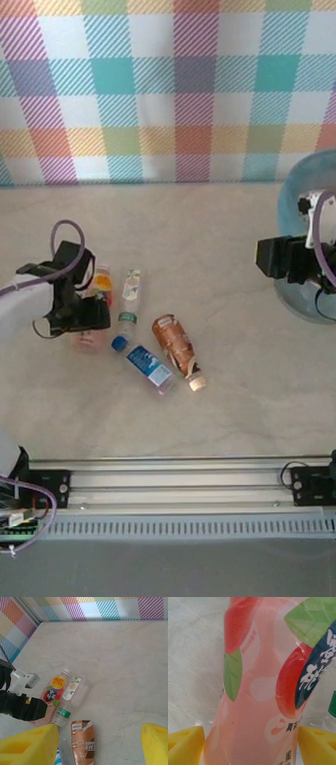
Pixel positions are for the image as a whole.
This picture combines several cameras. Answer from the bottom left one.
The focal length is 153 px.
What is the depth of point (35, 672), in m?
0.656
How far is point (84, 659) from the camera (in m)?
0.588
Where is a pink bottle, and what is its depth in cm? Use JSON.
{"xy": [52, 692], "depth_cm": 47.6}
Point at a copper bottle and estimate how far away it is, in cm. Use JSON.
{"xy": [83, 741], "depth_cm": 37.1}
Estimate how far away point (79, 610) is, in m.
0.708
